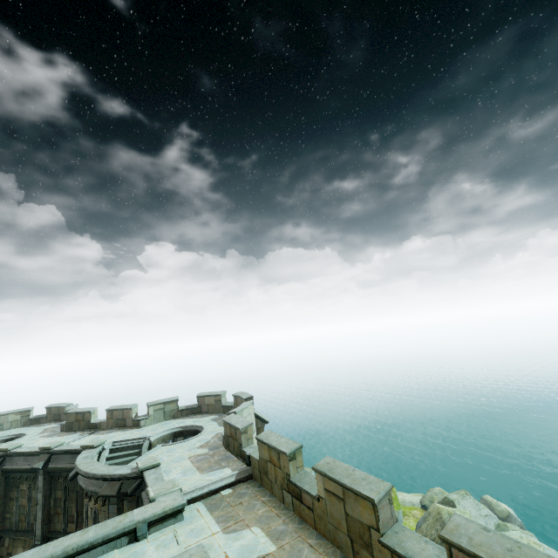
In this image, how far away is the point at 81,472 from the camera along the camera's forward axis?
44.0ft

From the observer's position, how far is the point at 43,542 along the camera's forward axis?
16.0 meters

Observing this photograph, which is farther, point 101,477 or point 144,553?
point 101,477

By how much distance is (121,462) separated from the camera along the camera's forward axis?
1638cm

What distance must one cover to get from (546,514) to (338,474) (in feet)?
165

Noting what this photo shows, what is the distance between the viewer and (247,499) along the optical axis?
33.4 ft

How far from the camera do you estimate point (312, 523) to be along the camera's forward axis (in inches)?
327

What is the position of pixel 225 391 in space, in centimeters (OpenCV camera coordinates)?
(-424, 893, 2206)

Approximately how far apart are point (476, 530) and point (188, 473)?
10943 mm

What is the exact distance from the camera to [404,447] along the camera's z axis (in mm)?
64438

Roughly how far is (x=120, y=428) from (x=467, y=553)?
2241 centimetres

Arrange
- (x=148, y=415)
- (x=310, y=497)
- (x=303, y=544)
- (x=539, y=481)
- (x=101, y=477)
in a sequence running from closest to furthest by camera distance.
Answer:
1. (x=303, y=544)
2. (x=310, y=497)
3. (x=101, y=477)
4. (x=148, y=415)
5. (x=539, y=481)

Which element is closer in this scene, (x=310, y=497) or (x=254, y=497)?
(x=310, y=497)

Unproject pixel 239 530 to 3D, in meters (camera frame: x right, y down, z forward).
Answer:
(-1.22, 7.75, 8.60)

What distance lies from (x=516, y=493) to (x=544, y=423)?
135ft

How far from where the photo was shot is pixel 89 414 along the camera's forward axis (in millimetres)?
21172

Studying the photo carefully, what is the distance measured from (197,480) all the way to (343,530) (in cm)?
667

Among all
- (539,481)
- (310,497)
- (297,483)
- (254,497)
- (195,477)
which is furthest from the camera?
(539,481)

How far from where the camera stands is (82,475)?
13.5 meters

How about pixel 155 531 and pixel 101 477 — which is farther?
pixel 101 477

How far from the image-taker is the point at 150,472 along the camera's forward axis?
1219cm

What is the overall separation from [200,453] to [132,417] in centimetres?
930

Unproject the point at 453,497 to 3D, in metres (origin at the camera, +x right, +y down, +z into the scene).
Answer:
(13.37, 16.71, 21.34)
